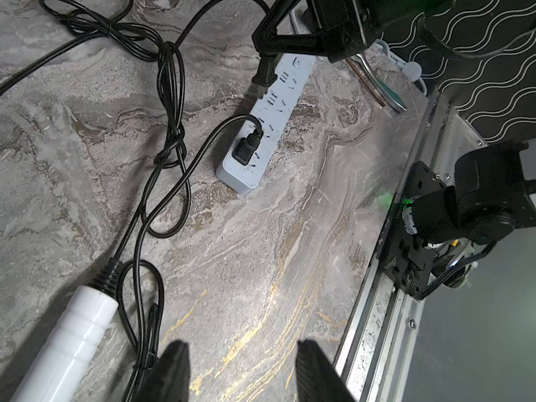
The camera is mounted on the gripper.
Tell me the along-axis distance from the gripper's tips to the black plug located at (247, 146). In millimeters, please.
It's 242 mm.
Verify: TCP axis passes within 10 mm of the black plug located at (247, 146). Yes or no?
no
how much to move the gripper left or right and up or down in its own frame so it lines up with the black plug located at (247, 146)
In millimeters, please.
Move the gripper 2 mm to the right and 28 mm down.
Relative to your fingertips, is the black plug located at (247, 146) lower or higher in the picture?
The black plug located at (247, 146) is higher in the picture.
